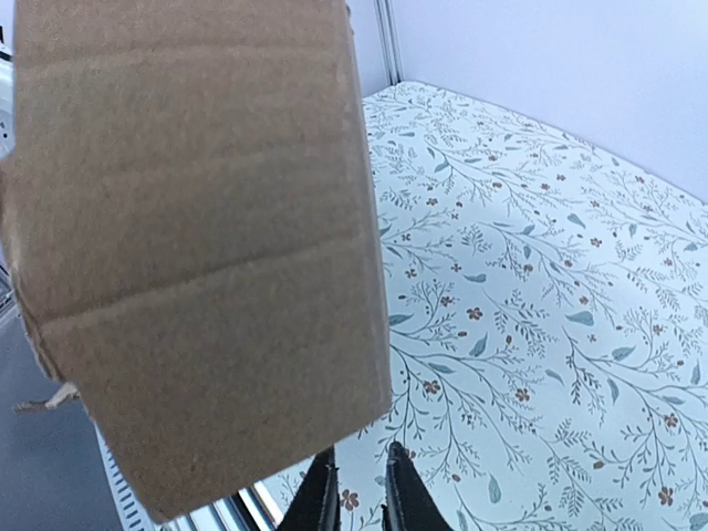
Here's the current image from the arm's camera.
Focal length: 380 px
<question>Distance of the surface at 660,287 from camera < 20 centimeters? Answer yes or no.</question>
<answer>no</answer>
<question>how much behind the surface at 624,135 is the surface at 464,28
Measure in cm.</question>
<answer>14.6 centimeters</answer>
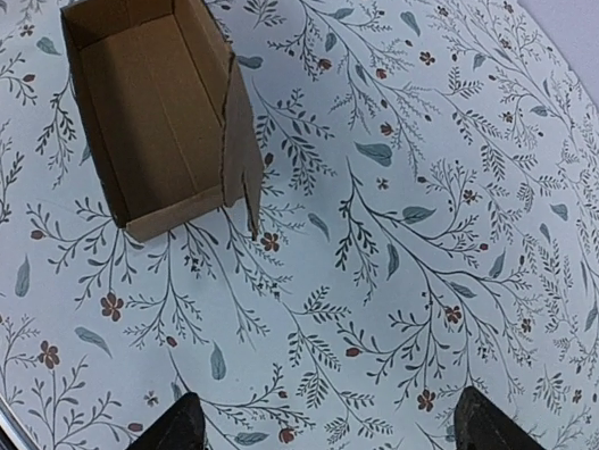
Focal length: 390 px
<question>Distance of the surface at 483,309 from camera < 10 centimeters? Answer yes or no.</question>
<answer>no</answer>
